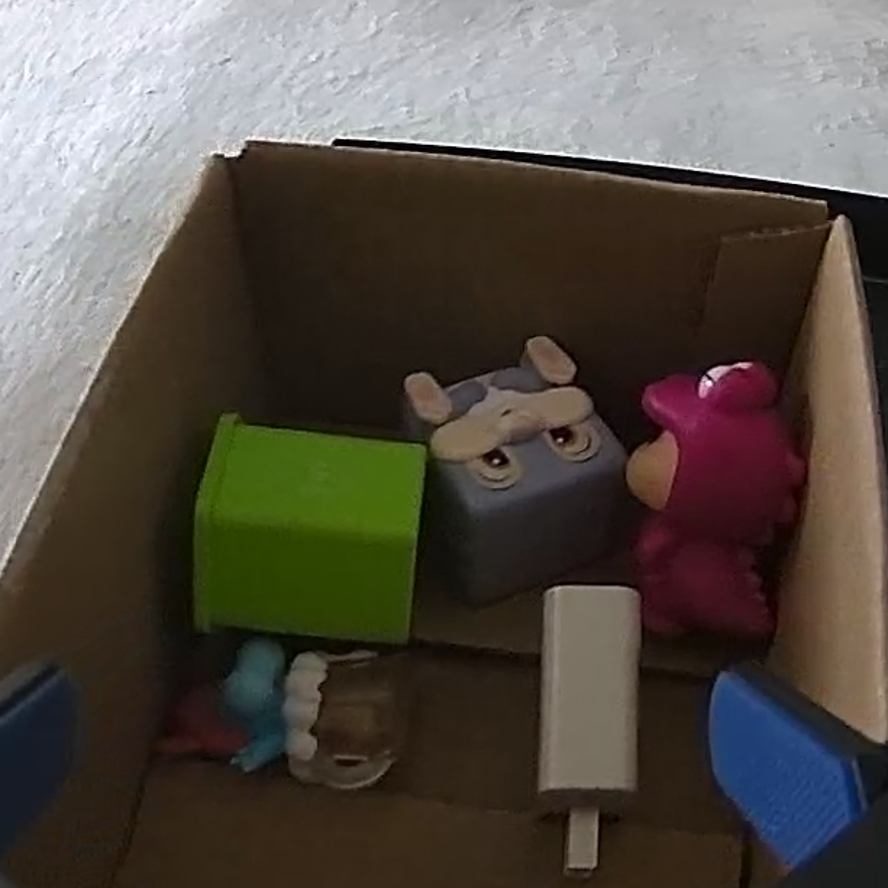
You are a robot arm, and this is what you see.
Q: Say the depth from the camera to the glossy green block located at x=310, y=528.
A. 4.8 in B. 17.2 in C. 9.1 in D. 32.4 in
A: C.
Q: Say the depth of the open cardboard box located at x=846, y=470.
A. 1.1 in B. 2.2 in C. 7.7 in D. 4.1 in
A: C.
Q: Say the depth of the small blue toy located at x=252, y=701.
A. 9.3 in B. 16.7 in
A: A.
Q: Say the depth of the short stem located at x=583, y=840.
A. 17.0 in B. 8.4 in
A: B.
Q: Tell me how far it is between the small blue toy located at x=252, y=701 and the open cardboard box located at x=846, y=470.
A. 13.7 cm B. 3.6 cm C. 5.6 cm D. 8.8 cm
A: A.
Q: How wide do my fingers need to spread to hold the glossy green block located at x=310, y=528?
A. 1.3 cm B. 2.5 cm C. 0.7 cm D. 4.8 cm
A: D.
